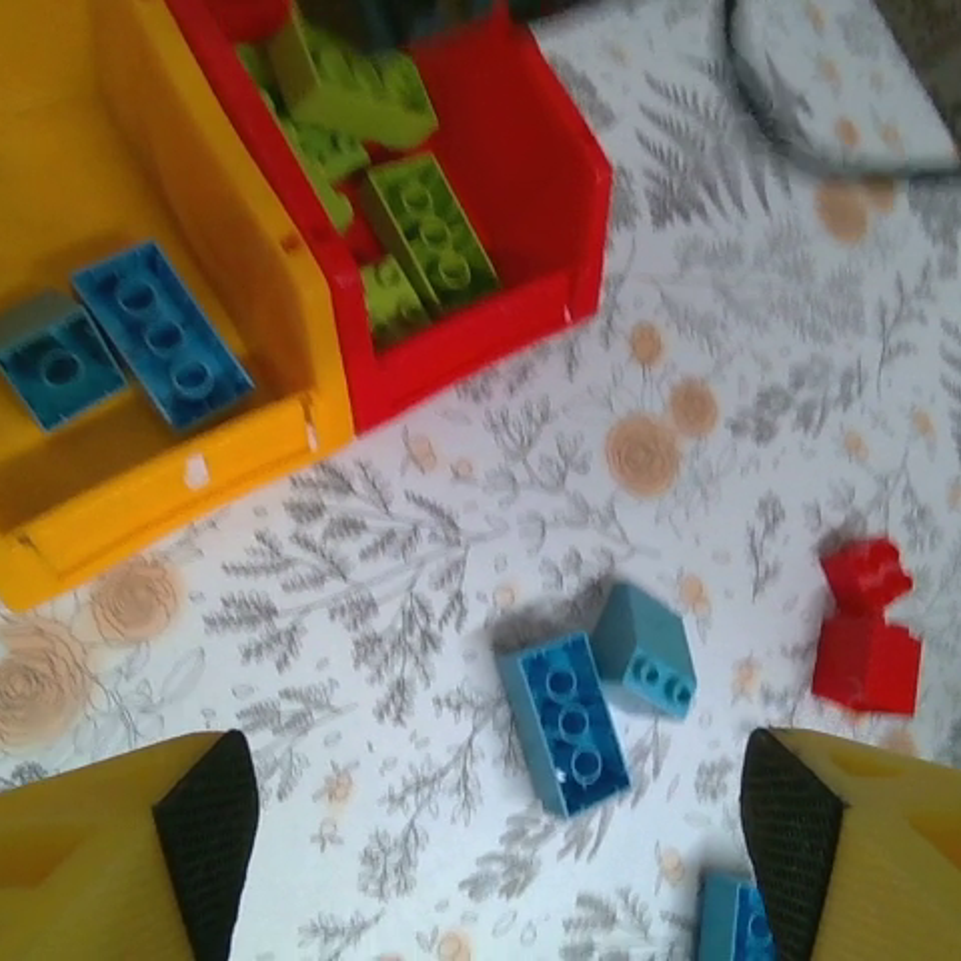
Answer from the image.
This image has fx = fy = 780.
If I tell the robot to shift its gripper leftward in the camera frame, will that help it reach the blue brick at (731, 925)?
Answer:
No.
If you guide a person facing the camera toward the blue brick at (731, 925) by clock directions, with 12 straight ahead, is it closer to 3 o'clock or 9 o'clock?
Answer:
9 o'clock.
